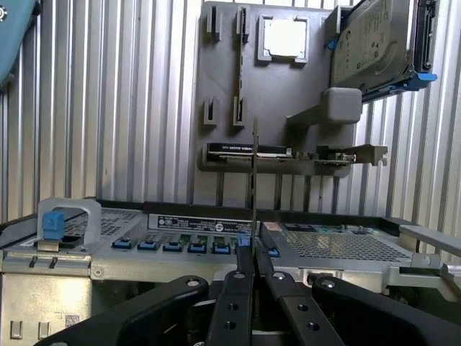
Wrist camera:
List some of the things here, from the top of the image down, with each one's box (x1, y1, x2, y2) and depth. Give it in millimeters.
hard drive: [331, 0, 437, 102], 259 mm
gray plastic holder: [37, 198, 102, 245], 240 mm
metal server chassis: [0, 200, 461, 345], 210 mm

